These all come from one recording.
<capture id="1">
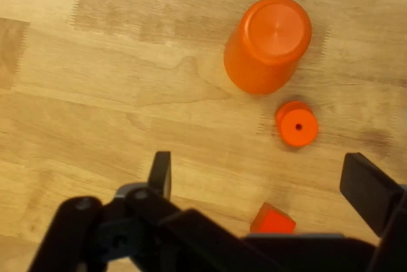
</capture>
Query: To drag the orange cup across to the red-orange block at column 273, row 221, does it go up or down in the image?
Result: down
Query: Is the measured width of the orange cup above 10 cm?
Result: no
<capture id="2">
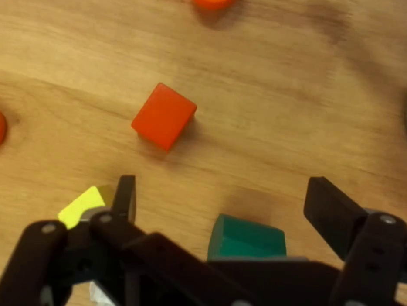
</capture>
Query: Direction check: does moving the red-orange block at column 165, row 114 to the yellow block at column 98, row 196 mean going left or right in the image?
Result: left
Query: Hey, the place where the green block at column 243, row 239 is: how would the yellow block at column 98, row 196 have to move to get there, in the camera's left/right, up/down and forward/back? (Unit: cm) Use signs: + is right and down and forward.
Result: 8.3, 2.4, -0.5
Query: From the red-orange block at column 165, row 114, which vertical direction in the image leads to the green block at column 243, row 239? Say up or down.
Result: down
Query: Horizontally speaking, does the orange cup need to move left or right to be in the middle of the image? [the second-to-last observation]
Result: left
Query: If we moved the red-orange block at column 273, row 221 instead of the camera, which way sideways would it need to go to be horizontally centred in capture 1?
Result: left
